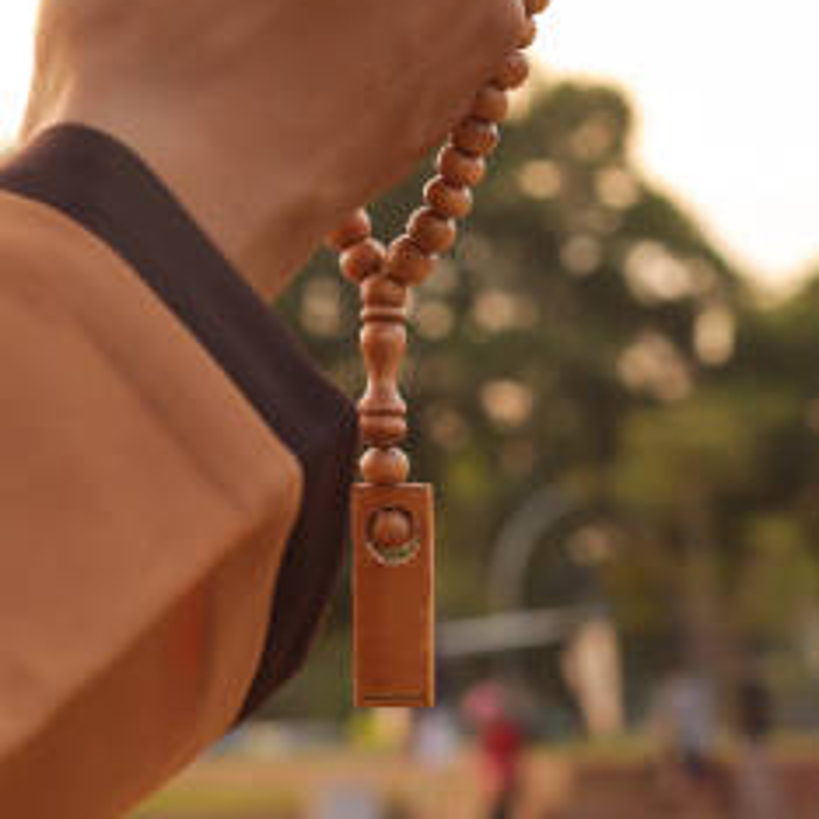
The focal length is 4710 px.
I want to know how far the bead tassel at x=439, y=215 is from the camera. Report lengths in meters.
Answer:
About 1.197 m from the camera.
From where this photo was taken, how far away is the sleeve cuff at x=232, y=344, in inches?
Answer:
The camera is 39.9 in from the sleeve cuff at x=232, y=344.
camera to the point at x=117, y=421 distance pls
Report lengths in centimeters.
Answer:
Roughly 98.7 cm from the viewpoint.
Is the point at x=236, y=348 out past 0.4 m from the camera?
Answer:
Yes.
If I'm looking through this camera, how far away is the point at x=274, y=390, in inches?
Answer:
40.0 in from the camera.
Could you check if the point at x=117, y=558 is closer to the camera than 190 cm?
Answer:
Yes.
